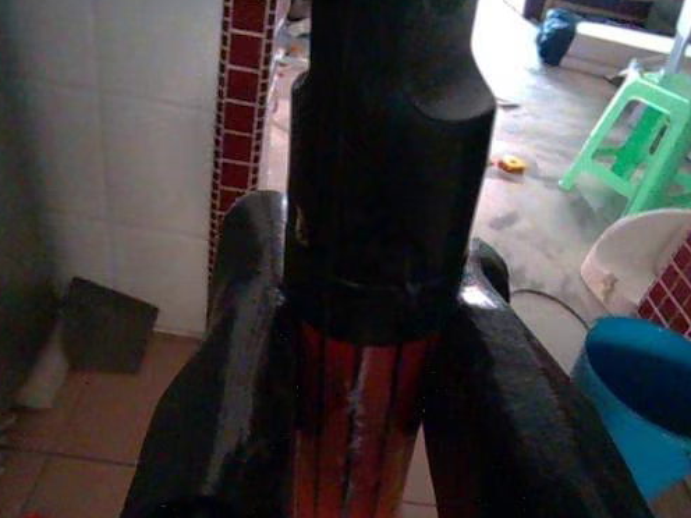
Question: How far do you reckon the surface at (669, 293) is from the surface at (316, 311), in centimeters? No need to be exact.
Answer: about 125 centimeters

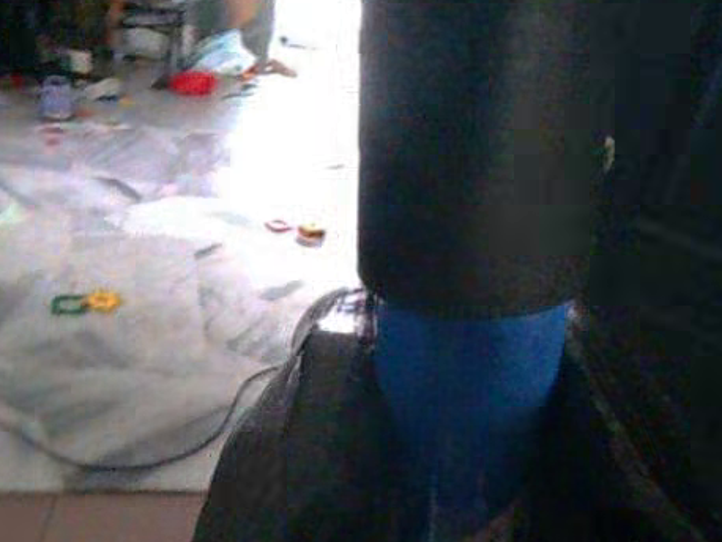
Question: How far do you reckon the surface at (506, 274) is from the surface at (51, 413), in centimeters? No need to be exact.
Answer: about 122 centimeters

